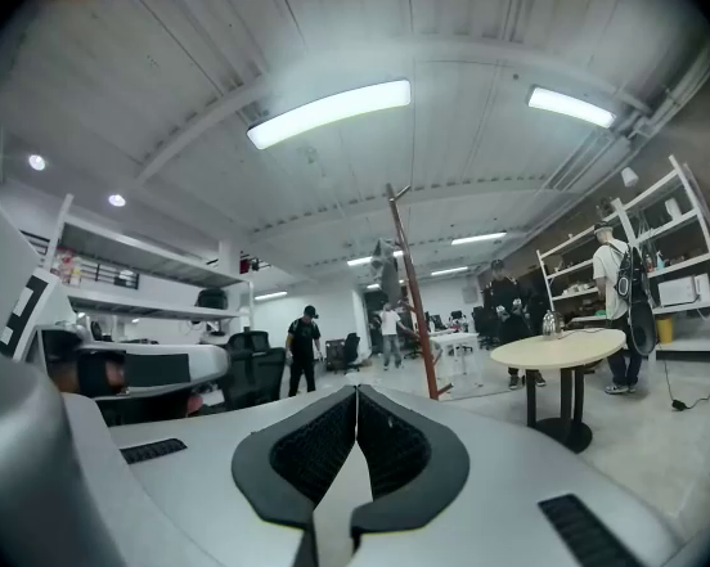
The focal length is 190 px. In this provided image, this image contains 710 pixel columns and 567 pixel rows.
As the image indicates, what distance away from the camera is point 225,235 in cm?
243.8

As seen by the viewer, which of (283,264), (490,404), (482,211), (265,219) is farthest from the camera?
(283,264)

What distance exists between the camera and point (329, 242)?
3.706 metres

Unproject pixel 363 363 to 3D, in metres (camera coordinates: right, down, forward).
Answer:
(0.238, 2.254, 5.218)

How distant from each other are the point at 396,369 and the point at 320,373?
6.348 ft

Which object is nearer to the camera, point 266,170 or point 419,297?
point 419,297

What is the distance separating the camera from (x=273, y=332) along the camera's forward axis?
15.969 ft

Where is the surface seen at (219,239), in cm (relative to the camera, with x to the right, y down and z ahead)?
(-191.4, -63.7, 240.6)

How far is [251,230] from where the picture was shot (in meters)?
2.889

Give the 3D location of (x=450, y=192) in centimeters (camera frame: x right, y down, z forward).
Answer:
(128.7, -124.7, 235.5)

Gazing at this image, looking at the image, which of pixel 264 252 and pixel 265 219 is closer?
pixel 265 219

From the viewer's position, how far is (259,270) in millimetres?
4828

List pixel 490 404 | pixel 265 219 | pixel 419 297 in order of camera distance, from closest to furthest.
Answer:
pixel 419 297 → pixel 490 404 → pixel 265 219

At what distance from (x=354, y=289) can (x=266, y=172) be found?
3537mm

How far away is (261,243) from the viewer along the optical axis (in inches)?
124.98

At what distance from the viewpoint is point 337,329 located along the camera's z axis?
4.866 m

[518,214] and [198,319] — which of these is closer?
[198,319]

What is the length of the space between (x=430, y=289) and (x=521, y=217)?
274.1cm

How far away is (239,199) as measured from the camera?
2.163 m

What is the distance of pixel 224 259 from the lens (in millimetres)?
2391

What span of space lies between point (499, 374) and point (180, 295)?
5568 millimetres

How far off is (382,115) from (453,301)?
4.513 m

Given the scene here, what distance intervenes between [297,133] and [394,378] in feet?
12.919
